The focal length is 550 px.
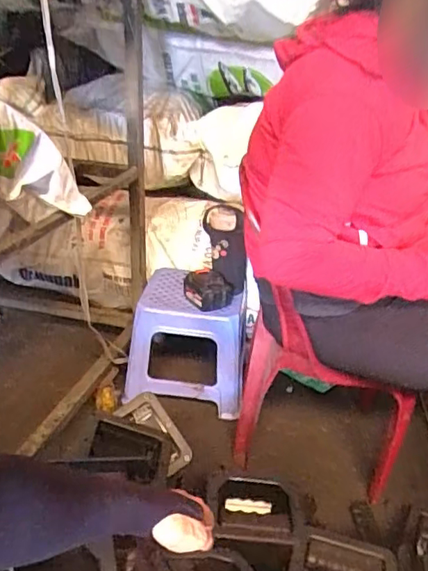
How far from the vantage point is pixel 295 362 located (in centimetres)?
102.0

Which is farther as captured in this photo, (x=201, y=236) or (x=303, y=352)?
(x=201, y=236)

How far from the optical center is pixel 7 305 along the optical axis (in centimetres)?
165.5

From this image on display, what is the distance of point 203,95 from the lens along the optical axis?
171.3cm

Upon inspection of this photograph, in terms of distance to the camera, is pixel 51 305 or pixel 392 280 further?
pixel 51 305

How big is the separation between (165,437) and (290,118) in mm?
566

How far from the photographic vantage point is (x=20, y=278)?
167.9 centimetres

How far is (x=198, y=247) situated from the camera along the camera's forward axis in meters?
1.523

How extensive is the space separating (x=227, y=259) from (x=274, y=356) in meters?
0.345

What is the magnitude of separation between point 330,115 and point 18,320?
46.29 inches

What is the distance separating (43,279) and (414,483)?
1.150m

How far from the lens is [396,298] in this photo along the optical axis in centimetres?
84.6

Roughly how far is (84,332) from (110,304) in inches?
4.44

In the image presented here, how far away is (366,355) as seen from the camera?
3.068 ft

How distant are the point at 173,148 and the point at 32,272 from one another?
55.8 cm

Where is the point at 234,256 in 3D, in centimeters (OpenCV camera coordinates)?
(4.9, -6.8, 131.6)

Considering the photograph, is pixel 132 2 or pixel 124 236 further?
pixel 124 236

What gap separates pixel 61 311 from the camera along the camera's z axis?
160.1cm

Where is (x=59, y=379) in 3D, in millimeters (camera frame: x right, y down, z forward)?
(-388, 236, 1391)

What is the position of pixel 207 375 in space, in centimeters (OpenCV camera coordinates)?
(-1.5, 21.1, 129.1)

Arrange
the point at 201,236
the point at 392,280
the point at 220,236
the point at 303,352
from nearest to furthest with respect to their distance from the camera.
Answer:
1. the point at 392,280
2. the point at 303,352
3. the point at 220,236
4. the point at 201,236

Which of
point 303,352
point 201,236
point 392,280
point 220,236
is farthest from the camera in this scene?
point 201,236

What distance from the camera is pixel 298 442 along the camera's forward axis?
126.1 centimetres
